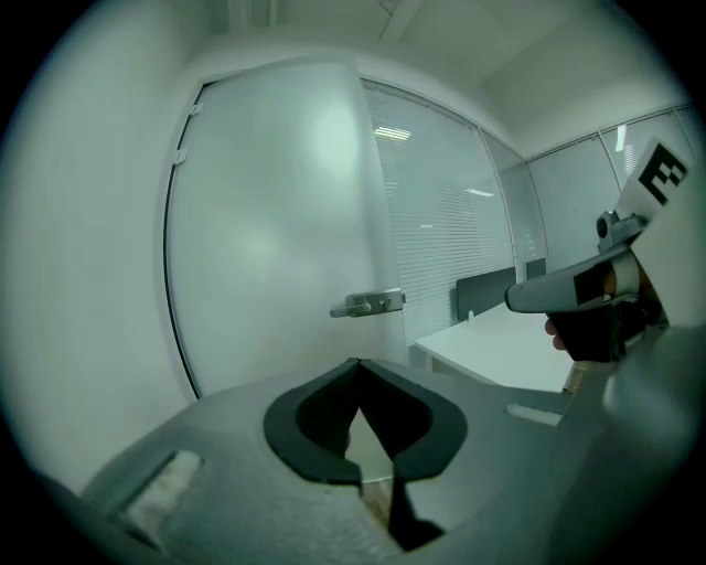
How far apart are the spot at [393, 318] and the spot at [282, 235] in real space, point to point? My estimate is 22.3 inches.
Quick one: depth of the spot at [282, 235]? That's 22.8 inches.
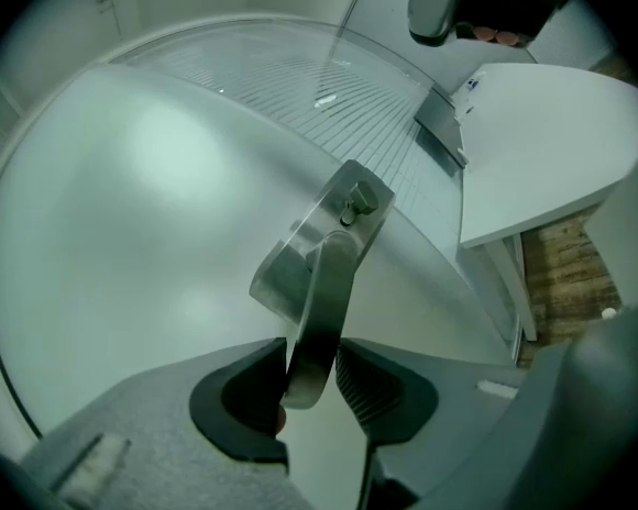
How far apart are the spot at [371, 135] and the spot at [332, 158] in real space, point to point? My estimate is 6.5 inches.
Quick one: depth of the spot at [371, 135]? That's 13.8 inches.
